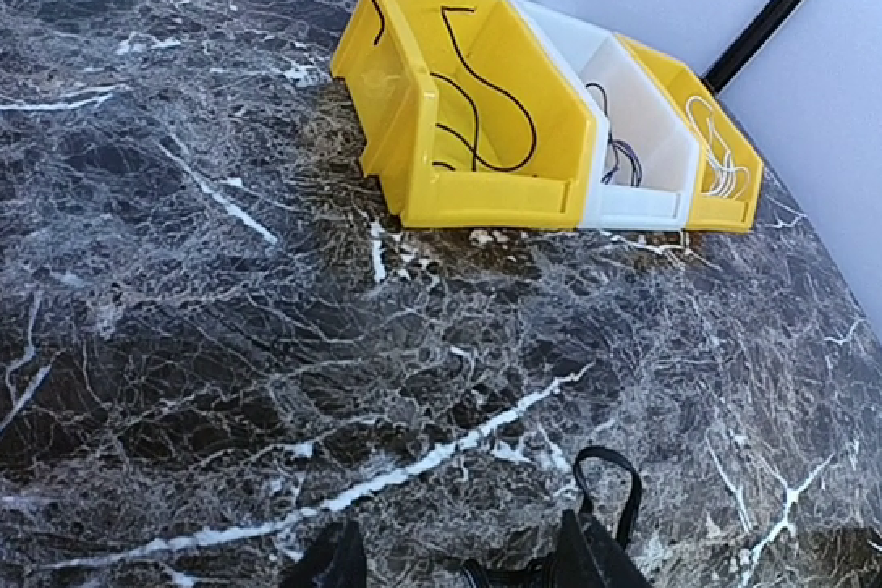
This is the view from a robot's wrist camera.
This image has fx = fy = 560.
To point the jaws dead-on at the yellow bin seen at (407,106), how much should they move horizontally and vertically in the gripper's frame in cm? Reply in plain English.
Move 2.4 centimeters left and 4.3 centimeters up.

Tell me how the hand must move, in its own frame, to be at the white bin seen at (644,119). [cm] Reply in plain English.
Move 15.1 centimeters right, 1.4 centimeters up and 35.9 centimeters forward.

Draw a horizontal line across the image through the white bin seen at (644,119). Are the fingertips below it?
Yes.

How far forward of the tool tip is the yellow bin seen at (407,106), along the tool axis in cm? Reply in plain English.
The yellow bin seen at (407,106): 20.9 centimeters.

